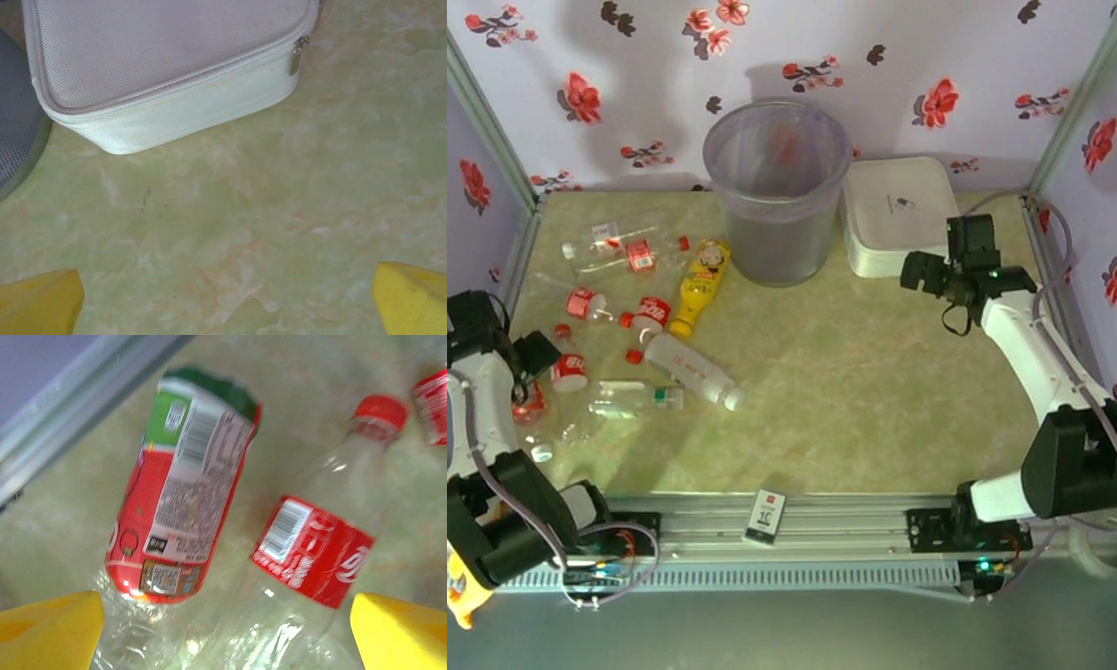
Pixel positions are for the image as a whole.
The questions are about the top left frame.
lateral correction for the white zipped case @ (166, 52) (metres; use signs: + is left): 0.04
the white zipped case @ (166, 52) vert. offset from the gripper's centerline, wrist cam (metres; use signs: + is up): 0.06
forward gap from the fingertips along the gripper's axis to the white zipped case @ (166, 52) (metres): 0.16
